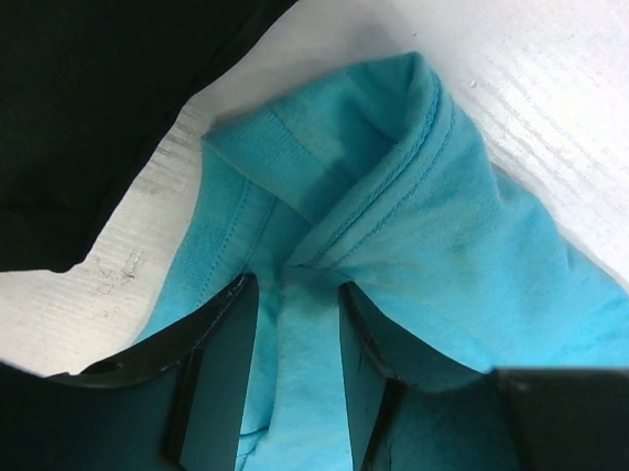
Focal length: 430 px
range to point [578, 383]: 0.03 meters.
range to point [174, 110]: 0.08 meters.
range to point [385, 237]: 0.14 meters.
